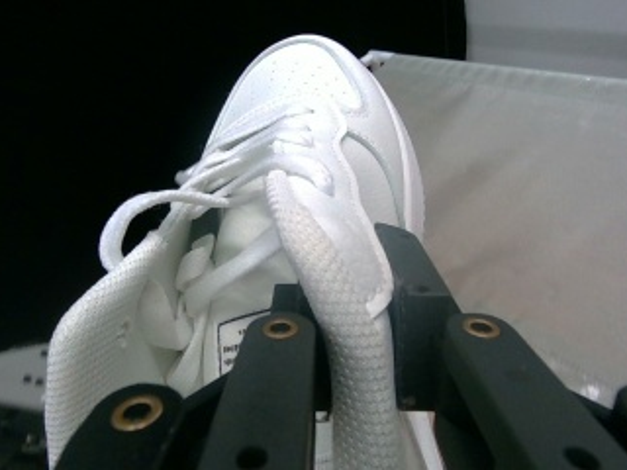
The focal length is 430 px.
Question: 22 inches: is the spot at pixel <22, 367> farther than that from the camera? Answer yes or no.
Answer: no

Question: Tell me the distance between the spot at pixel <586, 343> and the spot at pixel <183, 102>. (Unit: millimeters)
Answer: 892 millimeters

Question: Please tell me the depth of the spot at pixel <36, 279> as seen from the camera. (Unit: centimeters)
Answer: 75.5 centimeters

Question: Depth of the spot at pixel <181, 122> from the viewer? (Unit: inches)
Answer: 36.3 inches

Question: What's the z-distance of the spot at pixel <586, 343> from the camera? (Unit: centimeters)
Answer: 19.6 centimeters

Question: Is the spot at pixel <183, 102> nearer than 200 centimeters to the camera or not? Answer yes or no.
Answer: yes

